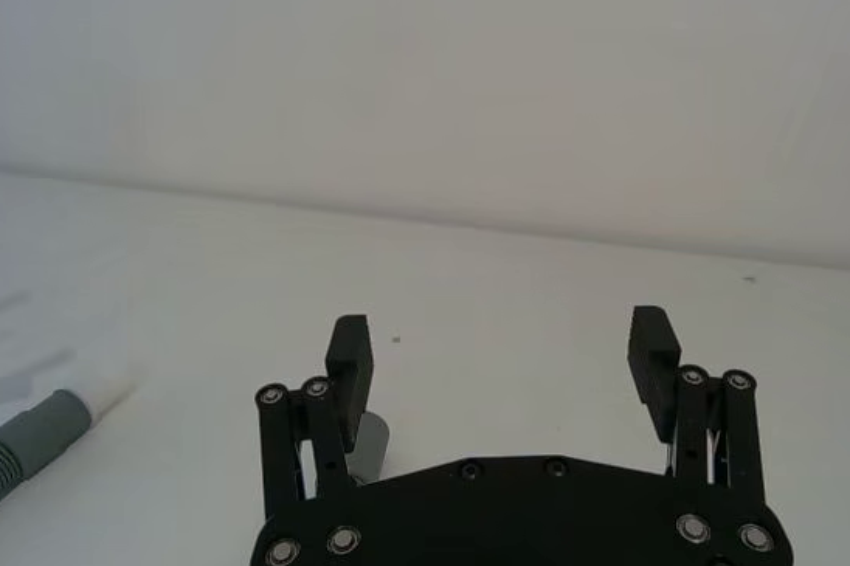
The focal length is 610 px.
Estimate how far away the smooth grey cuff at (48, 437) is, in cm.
31.6
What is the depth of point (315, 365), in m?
0.386
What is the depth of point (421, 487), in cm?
11.5
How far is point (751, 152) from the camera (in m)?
0.481
